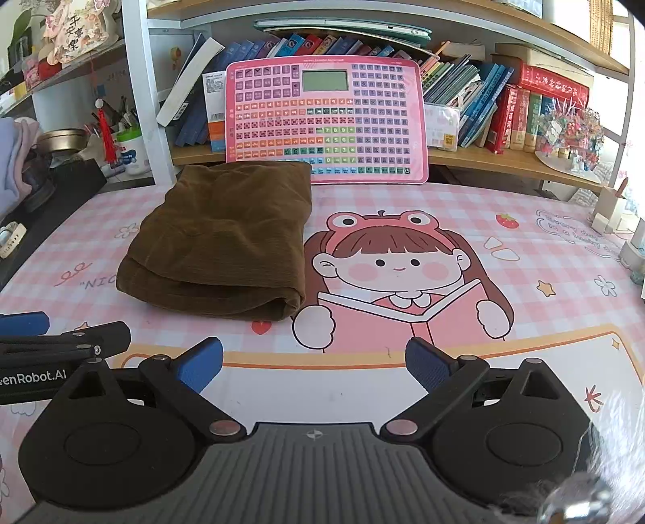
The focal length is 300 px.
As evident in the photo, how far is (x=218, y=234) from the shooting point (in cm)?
25.3

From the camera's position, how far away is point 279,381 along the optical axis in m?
0.204

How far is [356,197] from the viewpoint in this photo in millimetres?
413

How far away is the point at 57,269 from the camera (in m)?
0.318

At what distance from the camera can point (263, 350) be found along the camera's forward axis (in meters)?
0.225

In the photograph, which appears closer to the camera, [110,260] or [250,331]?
[250,331]

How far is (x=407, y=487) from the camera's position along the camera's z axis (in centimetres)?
4.0

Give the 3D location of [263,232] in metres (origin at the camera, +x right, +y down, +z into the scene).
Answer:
(-0.041, -0.031, 0.252)

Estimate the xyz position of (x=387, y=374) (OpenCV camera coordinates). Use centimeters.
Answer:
(5.4, 7.6, 20.4)

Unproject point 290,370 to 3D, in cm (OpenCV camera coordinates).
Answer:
(-1.6, 7.4, 21.0)

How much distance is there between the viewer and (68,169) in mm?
478

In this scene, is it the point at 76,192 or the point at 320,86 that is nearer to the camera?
the point at 320,86

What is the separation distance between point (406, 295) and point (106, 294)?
1.030ft

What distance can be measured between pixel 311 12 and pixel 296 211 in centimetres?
42.7

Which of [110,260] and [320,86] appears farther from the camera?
[320,86]

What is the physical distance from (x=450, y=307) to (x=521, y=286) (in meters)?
0.098

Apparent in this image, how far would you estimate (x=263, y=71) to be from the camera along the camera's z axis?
39.8 centimetres

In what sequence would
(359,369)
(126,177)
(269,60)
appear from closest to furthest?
(359,369)
(269,60)
(126,177)

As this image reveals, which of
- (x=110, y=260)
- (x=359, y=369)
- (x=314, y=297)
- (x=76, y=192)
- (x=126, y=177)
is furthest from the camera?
(x=126, y=177)

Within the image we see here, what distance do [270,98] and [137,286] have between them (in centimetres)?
34.2

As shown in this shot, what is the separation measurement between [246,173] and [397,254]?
19.2 centimetres

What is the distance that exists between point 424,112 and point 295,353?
44.1 cm

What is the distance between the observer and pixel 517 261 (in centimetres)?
29.5
